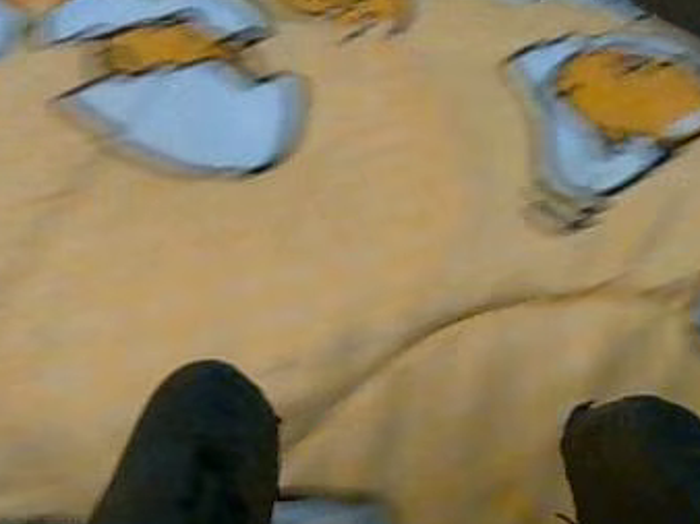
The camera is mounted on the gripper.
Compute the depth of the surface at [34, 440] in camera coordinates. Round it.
31 cm
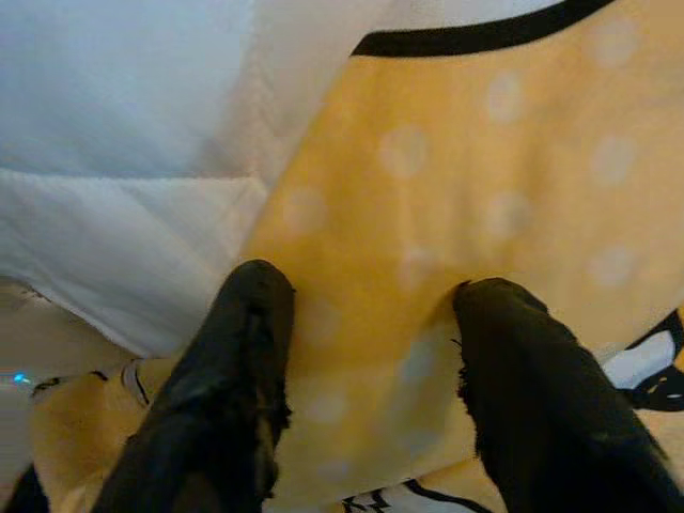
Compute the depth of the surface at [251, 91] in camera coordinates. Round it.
10 cm
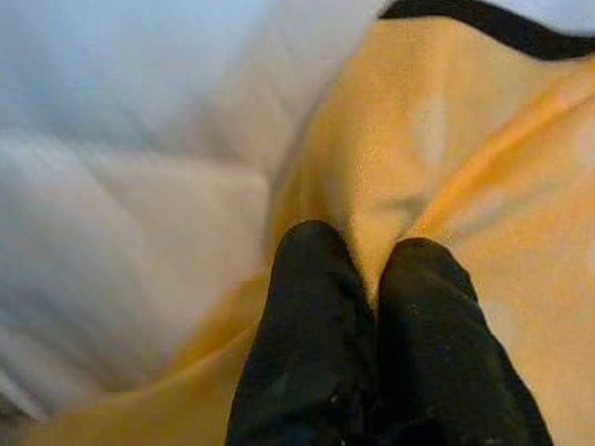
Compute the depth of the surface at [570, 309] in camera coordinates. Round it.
10 cm
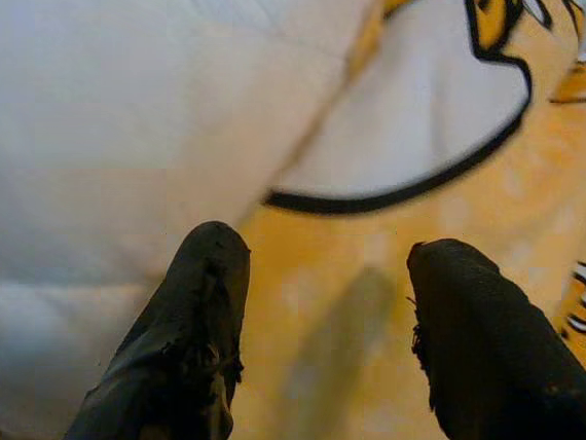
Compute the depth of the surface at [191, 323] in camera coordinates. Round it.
7 cm
